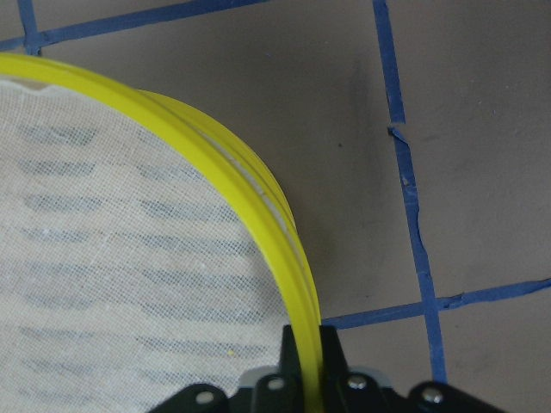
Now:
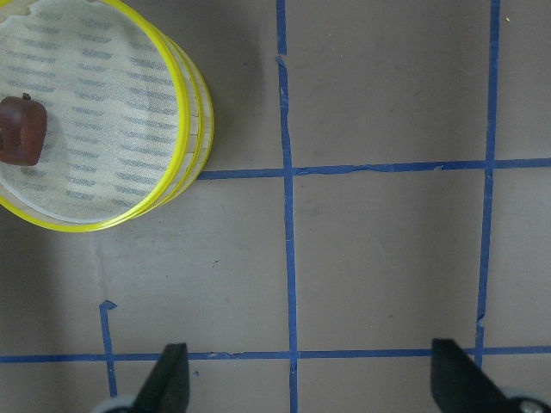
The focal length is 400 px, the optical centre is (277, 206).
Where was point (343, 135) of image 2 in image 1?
[513, 235]
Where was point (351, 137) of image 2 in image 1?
[527, 235]
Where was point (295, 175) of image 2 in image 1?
[444, 310]
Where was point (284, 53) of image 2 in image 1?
[401, 121]
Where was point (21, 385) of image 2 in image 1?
out of view
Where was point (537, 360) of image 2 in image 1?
out of view
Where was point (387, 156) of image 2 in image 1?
out of view
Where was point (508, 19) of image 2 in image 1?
out of view
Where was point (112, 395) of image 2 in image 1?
out of view
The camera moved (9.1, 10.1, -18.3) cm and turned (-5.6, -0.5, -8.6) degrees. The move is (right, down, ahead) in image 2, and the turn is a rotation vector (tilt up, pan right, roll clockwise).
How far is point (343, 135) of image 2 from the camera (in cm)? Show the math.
In image 1: (513, 235)
Lens distortion: small
Without the rotation = (513, 235) rotated by (5.6, 0.5, 8.6) degrees = (512, 231)
Shift in x = 512 − 343 = 169 px
Pixels from centre = 512 − 277 = 235 px
Depth = (focal length × move right − pixels from centre × move ahead) / shift = (400 × 9.1 − 235 × (-18.3)) / 169 = (3640 − (-4300.5)) / 169 = 7940.5 / 169 = 47.0 cm
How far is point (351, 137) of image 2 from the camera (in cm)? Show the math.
In image 1: (527, 235)
Lens distortion: small
Without the rotation = (527, 235) rotated by (5.6, 0.5, 8.6) degrees = (526, 233)
Shift in x = 526 − 351 = 175 px
Pixels from centre = 526 − 277 = 249 px
Depth = (focal length × move right − pixels from centre × move ahead) / shift = (400 × 9.1 − 249 × (-18.3)) / 175 = (3640 − (-4556.7)) / 175 = 8196.7 / 175 = 46.8 cm
